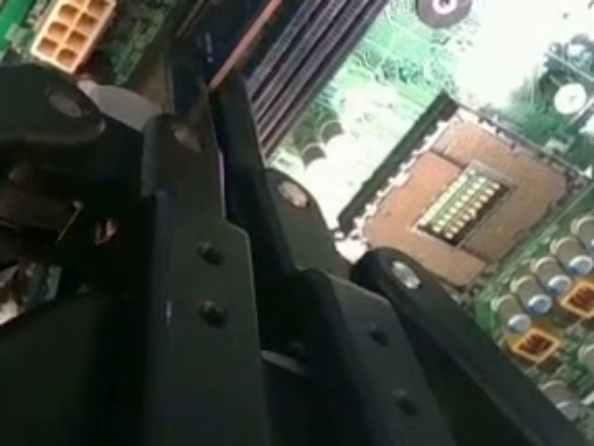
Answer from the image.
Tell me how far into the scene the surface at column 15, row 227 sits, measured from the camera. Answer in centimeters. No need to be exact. 10 centimetres
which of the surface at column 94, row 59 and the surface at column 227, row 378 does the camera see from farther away the surface at column 94, row 59
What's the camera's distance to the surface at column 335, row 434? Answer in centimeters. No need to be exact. 8 centimetres
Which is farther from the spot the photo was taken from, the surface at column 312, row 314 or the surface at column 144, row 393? the surface at column 312, row 314
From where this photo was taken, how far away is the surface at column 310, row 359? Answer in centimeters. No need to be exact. 9 centimetres
